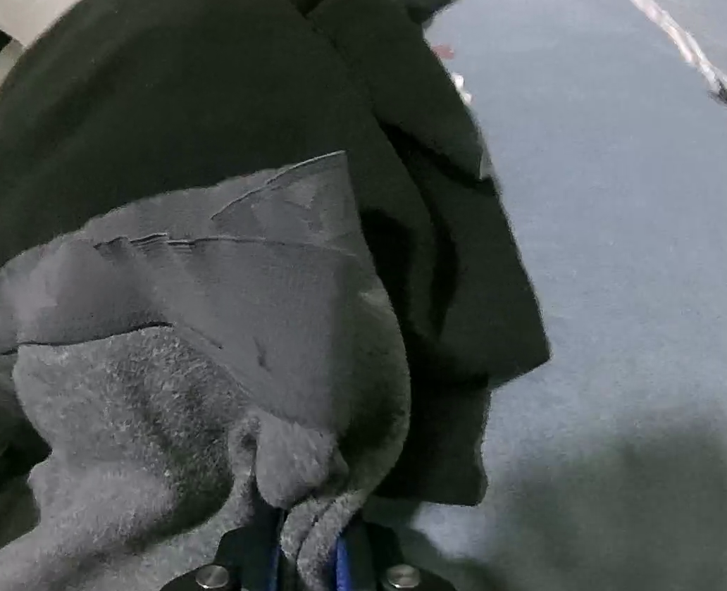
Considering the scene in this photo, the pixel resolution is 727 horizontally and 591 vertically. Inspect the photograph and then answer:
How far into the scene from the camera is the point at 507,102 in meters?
0.169

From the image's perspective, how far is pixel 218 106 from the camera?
5.48 inches

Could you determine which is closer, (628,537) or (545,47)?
(628,537)

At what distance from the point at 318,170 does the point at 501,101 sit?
0.114 m

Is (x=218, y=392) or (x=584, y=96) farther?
(x=584, y=96)

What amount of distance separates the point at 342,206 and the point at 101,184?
0.100 m

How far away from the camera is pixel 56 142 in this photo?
0.144 metres

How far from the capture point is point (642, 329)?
103 millimetres

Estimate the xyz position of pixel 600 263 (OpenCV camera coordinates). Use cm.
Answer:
(7.1, -1.3, 11.8)

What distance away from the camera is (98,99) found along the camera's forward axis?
0.142 metres

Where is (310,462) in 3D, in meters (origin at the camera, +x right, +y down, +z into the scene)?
(-0.011, 0.035, 0.088)

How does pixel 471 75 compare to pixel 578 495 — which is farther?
pixel 471 75

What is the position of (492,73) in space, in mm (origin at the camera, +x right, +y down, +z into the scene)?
(64, -108, 184)

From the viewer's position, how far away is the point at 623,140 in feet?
0.464

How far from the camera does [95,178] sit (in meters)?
0.138

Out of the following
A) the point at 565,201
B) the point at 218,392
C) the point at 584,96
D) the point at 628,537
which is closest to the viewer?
the point at 628,537

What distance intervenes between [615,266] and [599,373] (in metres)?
0.036

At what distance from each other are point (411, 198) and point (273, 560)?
0.105 m

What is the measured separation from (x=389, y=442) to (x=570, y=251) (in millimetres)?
80

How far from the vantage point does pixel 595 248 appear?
121 mm

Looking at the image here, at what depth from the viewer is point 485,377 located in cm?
10.9

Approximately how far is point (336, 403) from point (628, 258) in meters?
0.097

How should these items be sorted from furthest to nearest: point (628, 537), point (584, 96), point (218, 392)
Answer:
point (584, 96) → point (218, 392) → point (628, 537)
